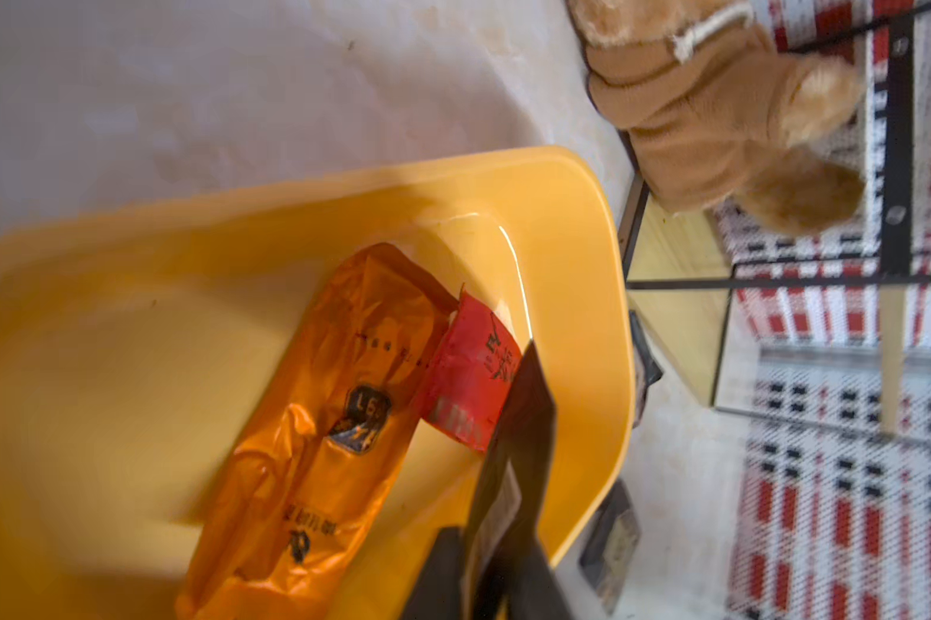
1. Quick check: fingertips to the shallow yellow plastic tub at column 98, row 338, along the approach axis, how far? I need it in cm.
Approx. 4.1 cm.
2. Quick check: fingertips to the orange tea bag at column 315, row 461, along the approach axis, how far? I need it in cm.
Approx. 4.6 cm.
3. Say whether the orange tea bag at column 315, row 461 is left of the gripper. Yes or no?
Yes.
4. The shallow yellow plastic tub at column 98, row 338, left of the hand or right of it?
Left.
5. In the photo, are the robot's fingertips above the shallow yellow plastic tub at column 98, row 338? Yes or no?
No.
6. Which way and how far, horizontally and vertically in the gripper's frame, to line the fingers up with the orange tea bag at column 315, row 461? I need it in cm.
Left: 6.0 cm / down: 2.1 cm.
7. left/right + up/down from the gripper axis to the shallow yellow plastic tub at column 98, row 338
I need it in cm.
Left: 11.3 cm / up: 3.0 cm.
